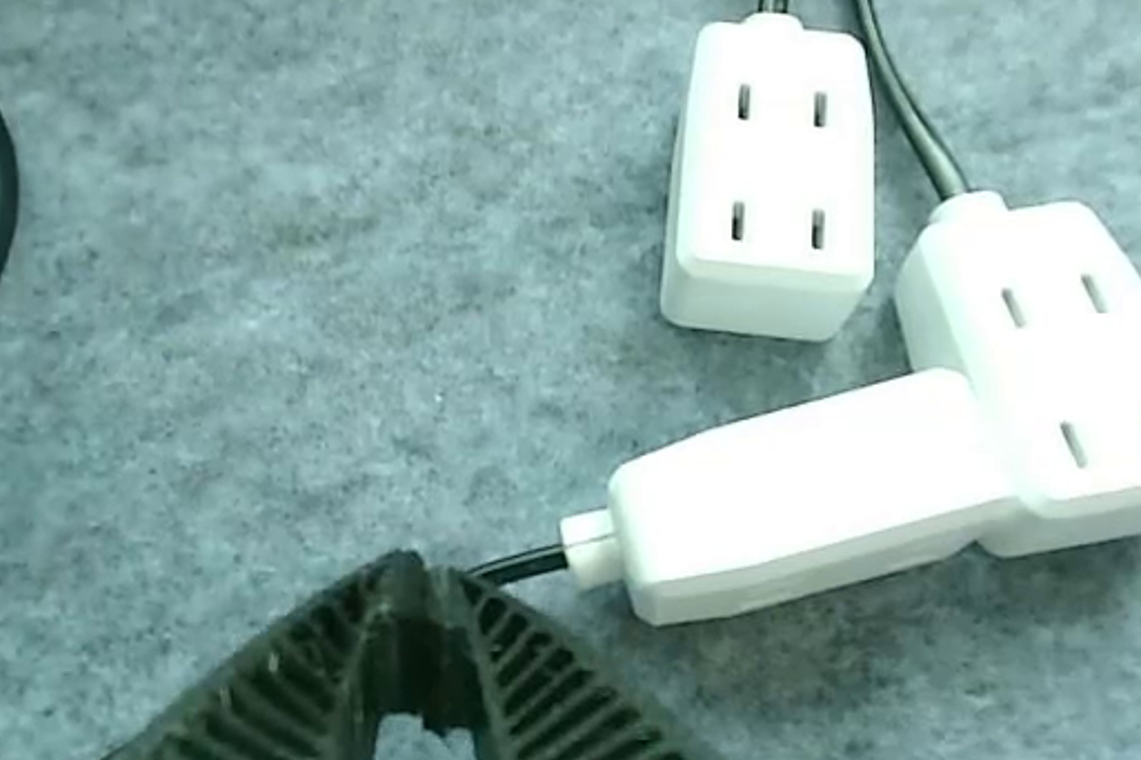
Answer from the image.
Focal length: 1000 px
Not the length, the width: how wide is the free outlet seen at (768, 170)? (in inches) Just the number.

1.2

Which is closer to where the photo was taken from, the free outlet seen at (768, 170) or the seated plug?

seated plug

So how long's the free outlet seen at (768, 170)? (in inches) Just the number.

2.1

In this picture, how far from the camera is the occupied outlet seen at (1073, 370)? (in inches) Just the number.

5.4

